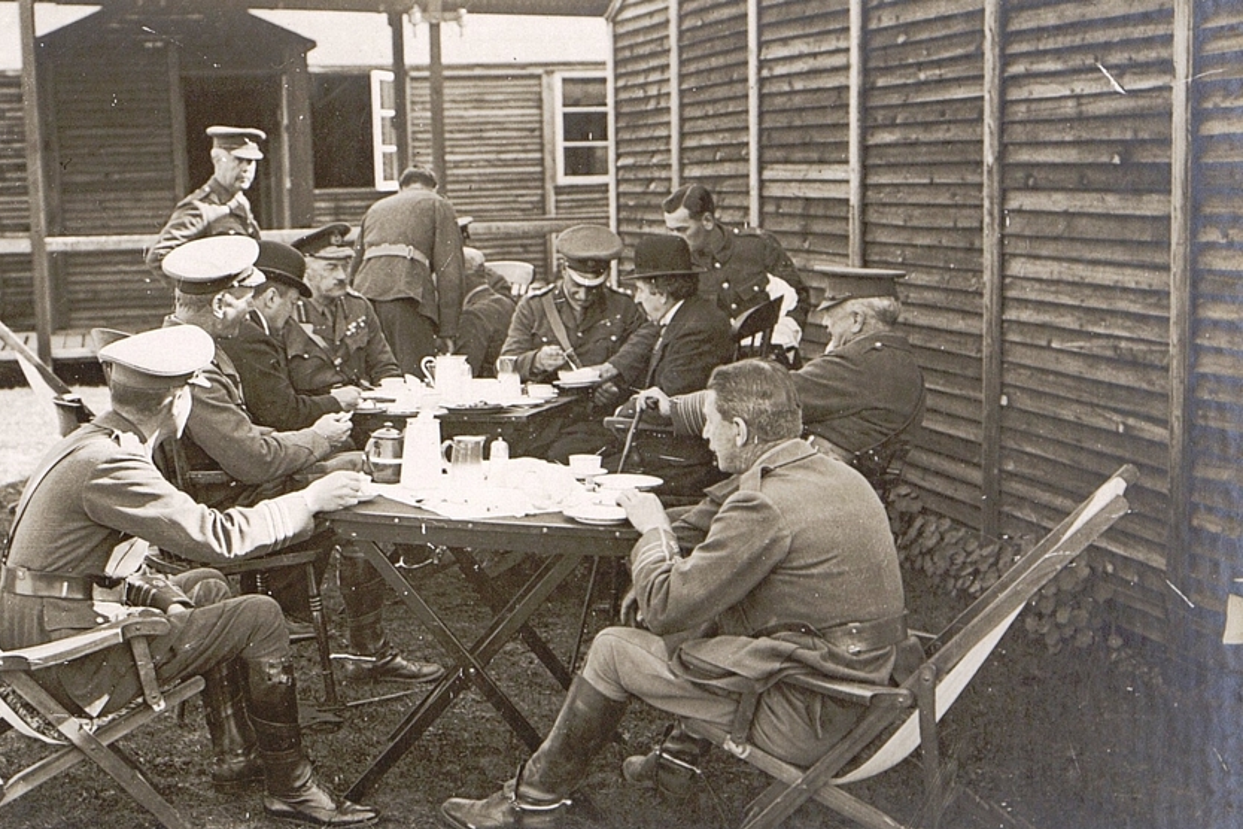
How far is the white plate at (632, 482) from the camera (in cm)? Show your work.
Edges: (593, 480), (663, 483)
Actual size ≈ 22.5 cm
Size in pixels = sqrt((663 - 593)^2 + (483 - 480)^2) = 70 px
Focal length ≈ 1400 px
Depth = focal length * actual size / size in pixels = 1400 * 22.5 / 70 = 450.0 cm
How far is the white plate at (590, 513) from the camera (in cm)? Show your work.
Edges: (563, 514), (626, 514)
Actual size ≈ 18.2 cm
Size in pixels = 626 - 563 = 63 px
Depth = focal length * actual size / size in pixels = 1400 * 18.2 / 63 = 404.4 cm
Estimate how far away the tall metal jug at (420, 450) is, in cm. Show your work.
Edges: (425, 410), (420, 489)
Actual size ≈ 25.7 cm
Size in pixels = sqrt((425 - 420)^2 + (489 - 410)^2) = 79 px
Depth = focal length * actual size / size in pixels = 1400 * 25.7 / 79 = 455.4 cm
